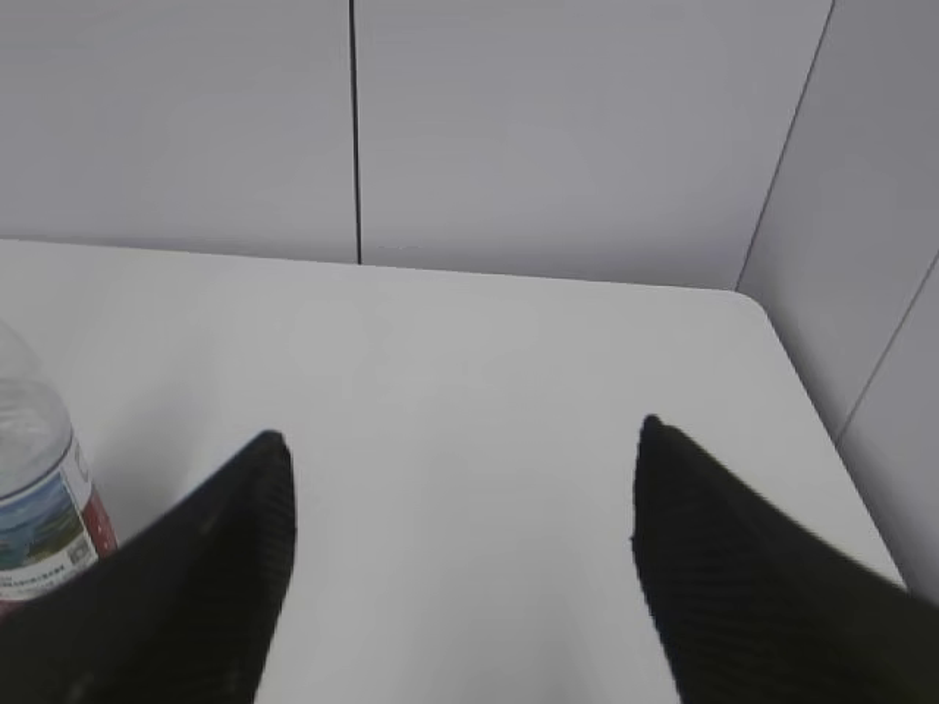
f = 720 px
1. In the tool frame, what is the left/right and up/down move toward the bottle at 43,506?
18.3 cm left, then 13.2 cm down.
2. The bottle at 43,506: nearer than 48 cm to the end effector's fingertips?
Yes.
